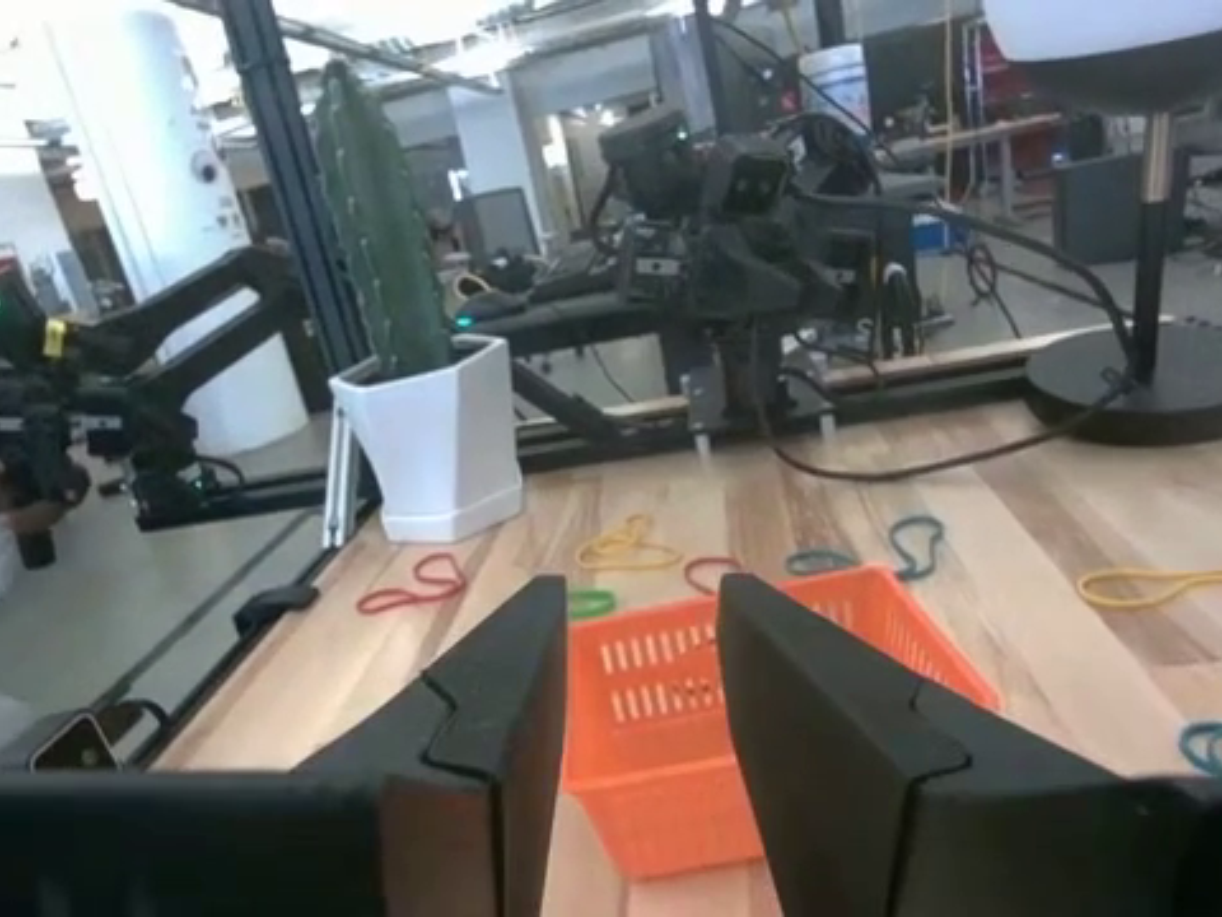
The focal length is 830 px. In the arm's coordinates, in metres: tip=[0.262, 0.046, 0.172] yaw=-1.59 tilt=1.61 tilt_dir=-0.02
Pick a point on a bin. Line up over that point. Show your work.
Bin: at (663, 742)
Going straight down, the gripper lands: below the picture
Gap right in the picture ≈ 0.001 m
Gap up in the picture ≈ 0.221 m
Picture right, in the arm's axes = (cos(yaw), sin(yaw)) = (cos(-1.59), sin(-1.59)) = (-0.019, -1.000)
Picture up, in the arm's axes = (-sin(yaw), cos(yaw)) = (1.000, -0.019)
Move = gap right · picture right + gap up · picture up = 0.001 · (-0.019, -1.000) + 0.221 · (1.000, -0.019) = (0.221, -0.005) m
Goal = tip + move = (0.262, 0.046) + (0.221, -0.005) = (0.483, 0.041) m
Length of the move = √(0.221² + (-0.005)²) = 0.221 m
Lined up already (within 0.02 m)? 0.221 ≥ 0.02, so no
